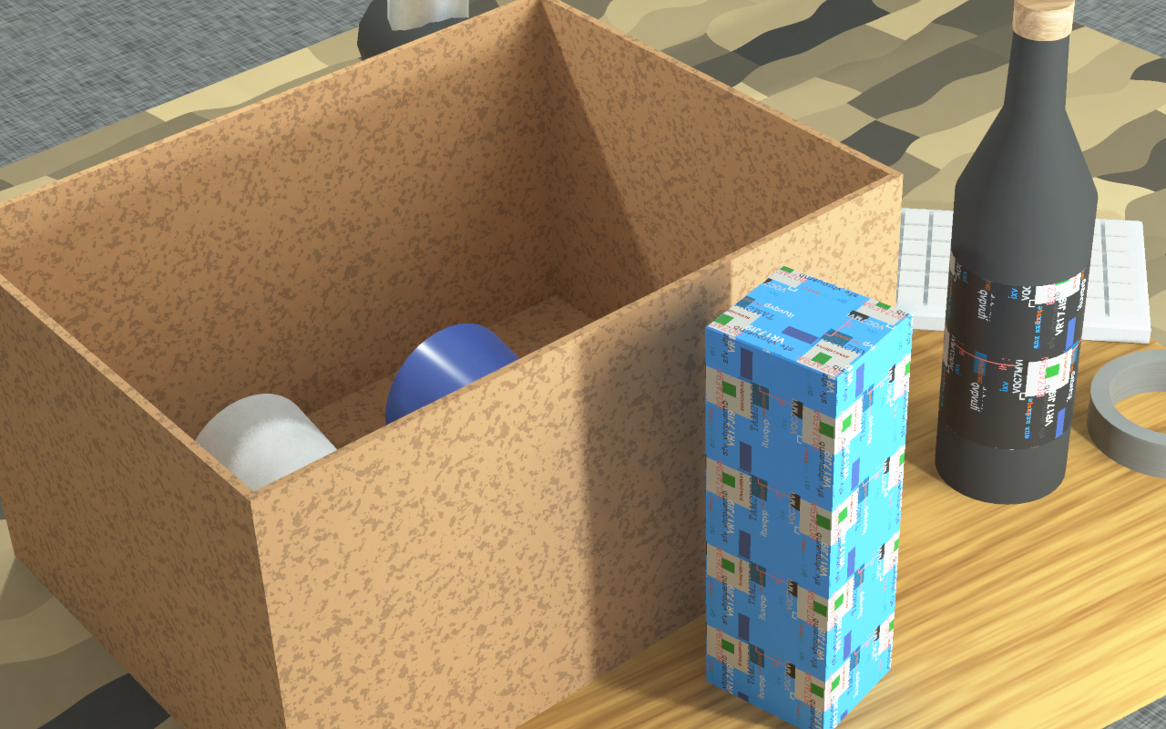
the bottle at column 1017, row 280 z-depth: 1.160 m
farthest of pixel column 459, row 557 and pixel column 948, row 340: Pixel column 948, row 340
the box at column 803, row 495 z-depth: 1.020 m
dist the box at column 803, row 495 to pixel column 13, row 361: 0.406 m
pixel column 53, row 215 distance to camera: 1.153 m
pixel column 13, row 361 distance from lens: 1.101 m
